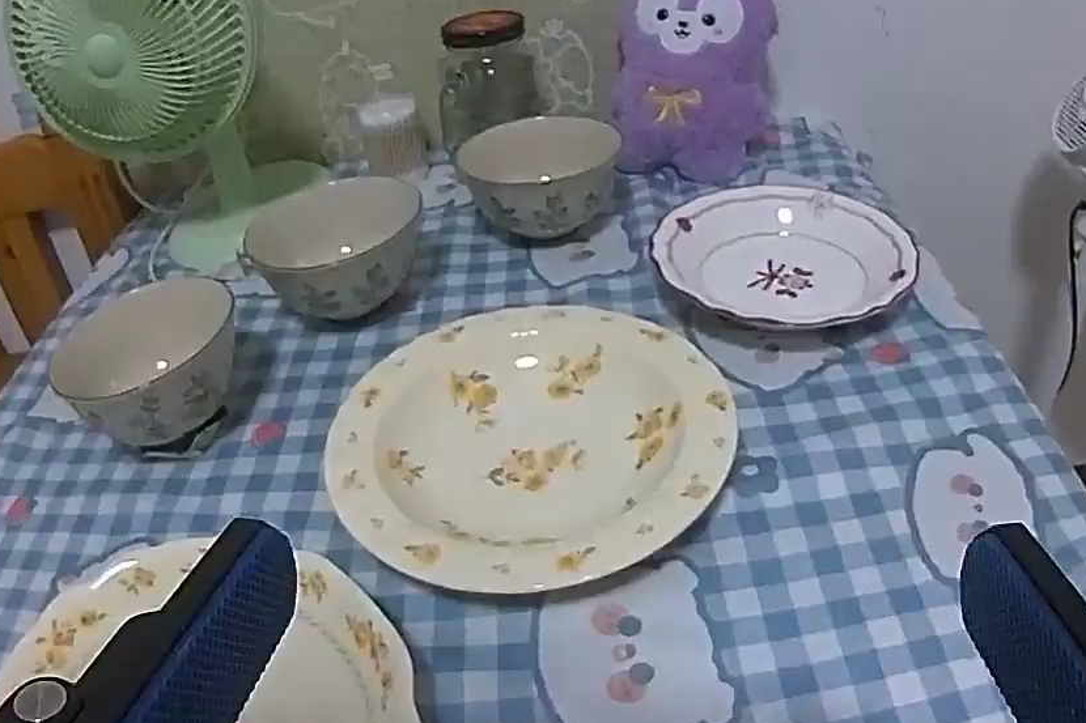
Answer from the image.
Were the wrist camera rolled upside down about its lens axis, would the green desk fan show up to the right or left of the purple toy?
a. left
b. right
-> b.
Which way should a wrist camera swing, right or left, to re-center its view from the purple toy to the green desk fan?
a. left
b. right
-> a.
